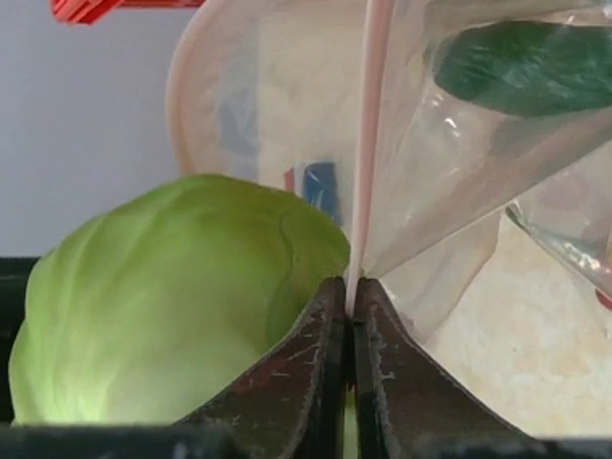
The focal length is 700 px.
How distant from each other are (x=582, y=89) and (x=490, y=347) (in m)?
0.27

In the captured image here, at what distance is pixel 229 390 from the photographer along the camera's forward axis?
0.09m

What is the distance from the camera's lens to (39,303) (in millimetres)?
152

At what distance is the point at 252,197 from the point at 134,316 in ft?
0.12

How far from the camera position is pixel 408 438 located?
7.1 centimetres

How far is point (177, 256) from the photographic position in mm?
143

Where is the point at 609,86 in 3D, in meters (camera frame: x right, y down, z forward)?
(0.106, -0.050, 0.231)

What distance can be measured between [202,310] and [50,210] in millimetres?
669

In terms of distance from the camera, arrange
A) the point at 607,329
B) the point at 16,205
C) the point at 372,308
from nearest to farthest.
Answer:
the point at 372,308 → the point at 607,329 → the point at 16,205

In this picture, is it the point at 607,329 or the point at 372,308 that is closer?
the point at 372,308

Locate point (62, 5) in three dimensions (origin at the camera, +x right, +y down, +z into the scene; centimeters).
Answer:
(-15.4, -14.3, 45.1)

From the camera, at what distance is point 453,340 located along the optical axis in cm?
50.4

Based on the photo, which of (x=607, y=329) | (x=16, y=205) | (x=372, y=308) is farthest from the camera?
(x=16, y=205)

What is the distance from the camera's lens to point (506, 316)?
45.4 cm

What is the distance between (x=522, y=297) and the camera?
439 mm

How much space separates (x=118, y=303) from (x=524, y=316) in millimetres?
349

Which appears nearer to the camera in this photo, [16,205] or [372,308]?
[372,308]

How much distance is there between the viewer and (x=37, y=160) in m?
0.74

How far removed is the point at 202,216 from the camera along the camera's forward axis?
0.491 feet

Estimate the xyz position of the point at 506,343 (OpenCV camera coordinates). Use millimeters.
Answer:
(134, 76, 456)

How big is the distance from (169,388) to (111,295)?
2.4 cm

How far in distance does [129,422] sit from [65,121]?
26.57 inches
